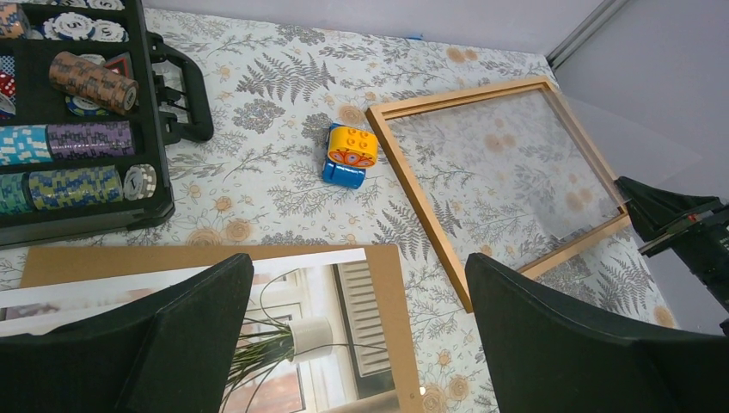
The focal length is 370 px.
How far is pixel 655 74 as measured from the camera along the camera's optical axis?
682 mm

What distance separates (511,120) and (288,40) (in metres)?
0.426

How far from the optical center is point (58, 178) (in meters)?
0.341

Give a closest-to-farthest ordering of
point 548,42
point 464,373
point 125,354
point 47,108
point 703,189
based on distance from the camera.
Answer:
point 125,354 < point 47,108 < point 464,373 < point 703,189 < point 548,42

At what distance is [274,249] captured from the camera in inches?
17.51

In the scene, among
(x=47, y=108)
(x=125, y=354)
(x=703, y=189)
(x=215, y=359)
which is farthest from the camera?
(x=703, y=189)

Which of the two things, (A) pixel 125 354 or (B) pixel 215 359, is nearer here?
(A) pixel 125 354

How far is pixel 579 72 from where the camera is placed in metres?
0.813

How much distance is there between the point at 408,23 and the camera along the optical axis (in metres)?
0.667

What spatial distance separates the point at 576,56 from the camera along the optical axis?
2.679 ft

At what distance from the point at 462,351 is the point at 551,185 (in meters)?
0.357

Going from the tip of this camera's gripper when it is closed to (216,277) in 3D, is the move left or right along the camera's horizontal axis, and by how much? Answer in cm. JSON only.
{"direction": "left", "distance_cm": 4.3}

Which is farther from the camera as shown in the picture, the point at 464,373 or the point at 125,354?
the point at 464,373

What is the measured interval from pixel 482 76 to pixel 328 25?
310mm

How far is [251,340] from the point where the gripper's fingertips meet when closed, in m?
0.302

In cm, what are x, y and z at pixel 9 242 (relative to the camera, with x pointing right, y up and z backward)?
(-33.8, -3.0, -34.7)

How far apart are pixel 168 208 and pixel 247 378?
0.196 metres

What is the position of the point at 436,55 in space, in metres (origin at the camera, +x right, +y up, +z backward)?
(0.133, 0.294, -0.698)

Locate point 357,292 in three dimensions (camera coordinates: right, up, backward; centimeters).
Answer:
(-1.1, -10.1, -45.8)

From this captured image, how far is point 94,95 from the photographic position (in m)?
0.374

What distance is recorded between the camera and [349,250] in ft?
1.565

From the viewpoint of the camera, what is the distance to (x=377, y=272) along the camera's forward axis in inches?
18.82

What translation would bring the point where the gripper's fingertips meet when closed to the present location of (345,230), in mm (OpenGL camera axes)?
(-26, -7, -342)

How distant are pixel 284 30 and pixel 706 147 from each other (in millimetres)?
738

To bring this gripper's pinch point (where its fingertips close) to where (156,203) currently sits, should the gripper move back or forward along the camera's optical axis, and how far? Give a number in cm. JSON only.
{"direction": "forward", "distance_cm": 22.6}

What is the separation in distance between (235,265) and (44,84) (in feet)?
1.370

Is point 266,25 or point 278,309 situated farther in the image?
point 266,25
